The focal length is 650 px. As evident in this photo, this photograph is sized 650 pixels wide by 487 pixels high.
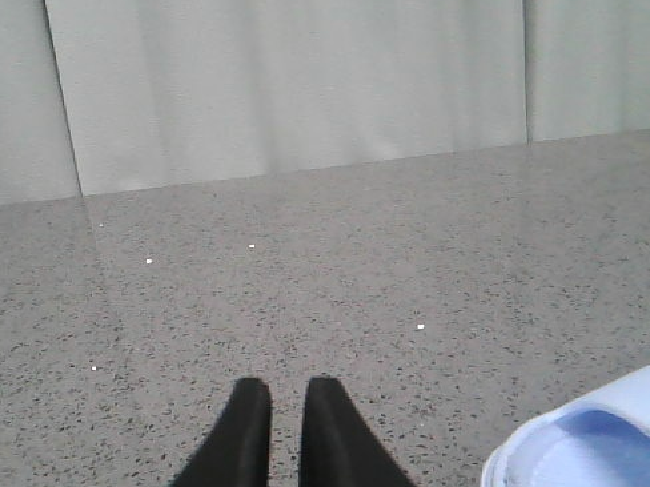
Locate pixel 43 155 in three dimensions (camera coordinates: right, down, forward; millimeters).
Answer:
(-263, -83, 601)

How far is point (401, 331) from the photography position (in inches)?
13.13

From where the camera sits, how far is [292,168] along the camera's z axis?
0.647 meters

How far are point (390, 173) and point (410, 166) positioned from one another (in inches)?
1.06

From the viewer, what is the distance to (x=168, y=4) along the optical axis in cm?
56.4

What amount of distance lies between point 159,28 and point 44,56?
0.105 metres

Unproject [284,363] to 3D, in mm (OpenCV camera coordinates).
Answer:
(-20, 58, 314)

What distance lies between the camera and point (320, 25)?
0.610m

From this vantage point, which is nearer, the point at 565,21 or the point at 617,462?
the point at 617,462

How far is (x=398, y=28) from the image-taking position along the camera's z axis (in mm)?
608

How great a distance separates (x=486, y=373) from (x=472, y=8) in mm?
425

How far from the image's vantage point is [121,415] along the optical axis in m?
0.286

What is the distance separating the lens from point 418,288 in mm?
377

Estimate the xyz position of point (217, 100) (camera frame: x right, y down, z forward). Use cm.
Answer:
(-10.0, -13.3, 60.5)

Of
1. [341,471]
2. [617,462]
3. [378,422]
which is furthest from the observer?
[378,422]

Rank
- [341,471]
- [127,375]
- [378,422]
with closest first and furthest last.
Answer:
[341,471], [378,422], [127,375]

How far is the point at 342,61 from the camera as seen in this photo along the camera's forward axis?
2.038 feet

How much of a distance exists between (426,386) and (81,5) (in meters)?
0.451

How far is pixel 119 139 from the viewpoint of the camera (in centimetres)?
60.1

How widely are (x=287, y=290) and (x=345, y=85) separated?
303 mm

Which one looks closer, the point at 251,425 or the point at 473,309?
the point at 251,425

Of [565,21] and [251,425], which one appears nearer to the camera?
[251,425]

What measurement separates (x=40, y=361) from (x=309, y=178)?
0.324 metres
